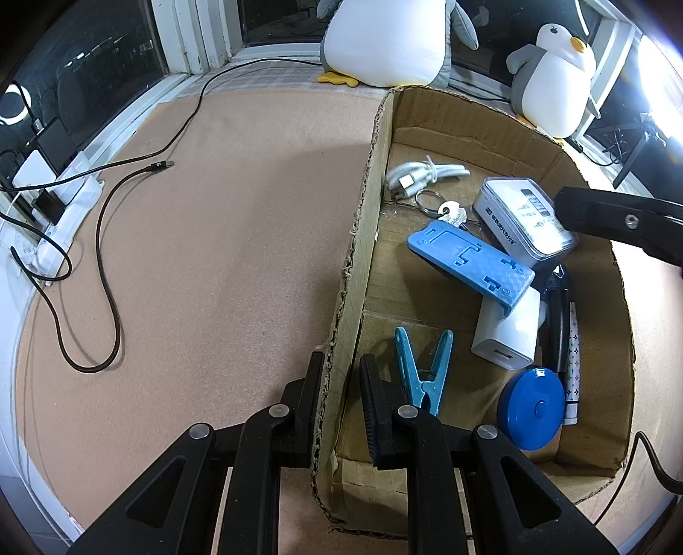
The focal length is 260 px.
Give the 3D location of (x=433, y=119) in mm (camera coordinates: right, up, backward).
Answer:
(77, 146, -179)

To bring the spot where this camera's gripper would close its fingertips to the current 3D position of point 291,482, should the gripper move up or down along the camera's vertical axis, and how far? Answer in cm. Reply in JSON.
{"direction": "down", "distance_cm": 6.7}

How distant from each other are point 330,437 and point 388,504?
5.5 cm

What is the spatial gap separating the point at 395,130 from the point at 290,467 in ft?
0.80

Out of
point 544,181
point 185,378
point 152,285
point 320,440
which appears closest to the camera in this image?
point 320,440

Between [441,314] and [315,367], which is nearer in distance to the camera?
[315,367]

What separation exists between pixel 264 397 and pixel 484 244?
0.516 feet

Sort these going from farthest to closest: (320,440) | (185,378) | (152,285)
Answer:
1. (152,285)
2. (185,378)
3. (320,440)

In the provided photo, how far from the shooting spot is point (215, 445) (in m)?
0.06

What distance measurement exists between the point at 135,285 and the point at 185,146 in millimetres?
164

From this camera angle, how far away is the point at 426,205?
6.84 inches

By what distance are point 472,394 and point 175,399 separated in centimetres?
17.2

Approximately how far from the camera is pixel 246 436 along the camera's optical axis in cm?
6.5

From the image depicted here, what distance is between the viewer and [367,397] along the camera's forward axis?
3.55 inches

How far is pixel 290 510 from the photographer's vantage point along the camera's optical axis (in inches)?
4.05

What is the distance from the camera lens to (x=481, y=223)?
0.552 feet

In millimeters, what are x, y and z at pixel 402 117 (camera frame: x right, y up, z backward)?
(51, 148, -184)

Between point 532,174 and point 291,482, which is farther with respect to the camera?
point 532,174

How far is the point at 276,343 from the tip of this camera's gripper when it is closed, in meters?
0.04

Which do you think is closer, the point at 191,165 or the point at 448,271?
the point at 448,271

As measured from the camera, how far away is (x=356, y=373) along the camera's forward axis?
0.427 feet

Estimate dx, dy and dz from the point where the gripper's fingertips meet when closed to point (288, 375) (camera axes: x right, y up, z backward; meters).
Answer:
(-0.029, -0.011, -0.004)

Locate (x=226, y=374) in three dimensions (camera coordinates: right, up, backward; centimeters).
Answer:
(-6.5, -4.7, -13.2)

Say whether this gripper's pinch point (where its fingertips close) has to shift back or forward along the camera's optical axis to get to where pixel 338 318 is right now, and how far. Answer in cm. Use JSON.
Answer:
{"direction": "back", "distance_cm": 4.7}

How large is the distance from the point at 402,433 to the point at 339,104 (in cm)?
30.6

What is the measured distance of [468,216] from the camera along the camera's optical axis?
0.17 m

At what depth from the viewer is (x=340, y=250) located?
16.5cm
